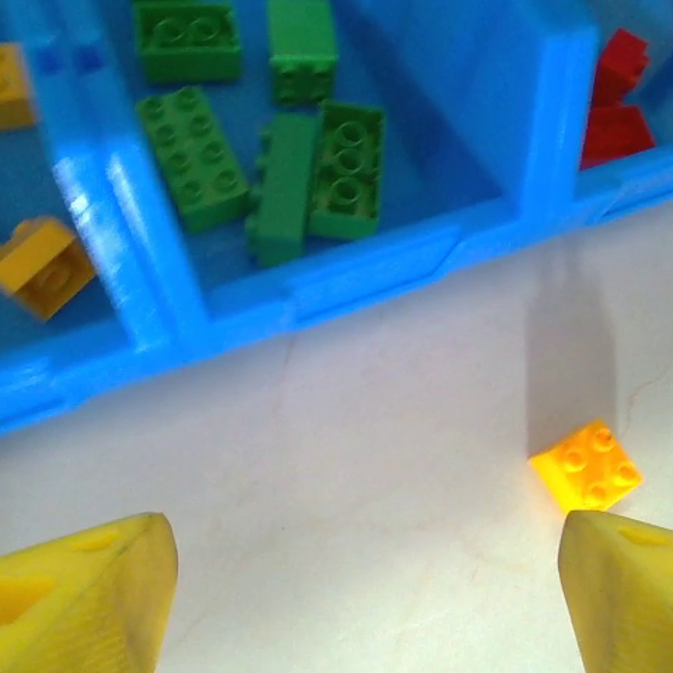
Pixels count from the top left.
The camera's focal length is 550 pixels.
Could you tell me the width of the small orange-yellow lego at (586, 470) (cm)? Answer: 3.5cm
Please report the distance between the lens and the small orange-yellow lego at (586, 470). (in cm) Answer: 22.8cm
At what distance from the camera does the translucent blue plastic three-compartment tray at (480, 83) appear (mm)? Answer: 215mm
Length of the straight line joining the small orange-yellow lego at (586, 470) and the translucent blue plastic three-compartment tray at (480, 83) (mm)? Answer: 162mm
